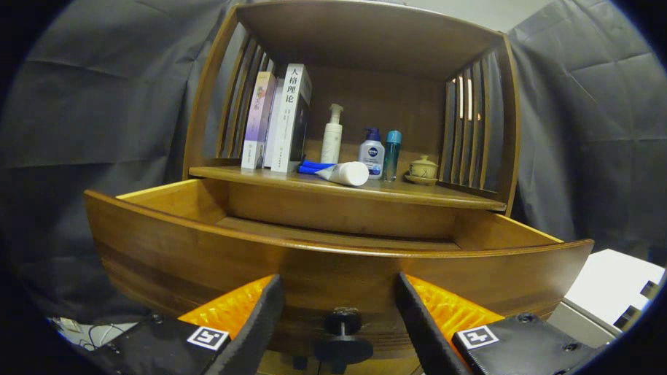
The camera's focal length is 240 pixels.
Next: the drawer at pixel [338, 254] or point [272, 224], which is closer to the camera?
drawer at pixel [338, 254]
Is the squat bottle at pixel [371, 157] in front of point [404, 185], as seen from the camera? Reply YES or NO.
NO
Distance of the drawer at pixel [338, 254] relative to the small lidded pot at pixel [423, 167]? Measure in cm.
50.6
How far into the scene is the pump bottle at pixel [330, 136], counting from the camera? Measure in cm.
56.7
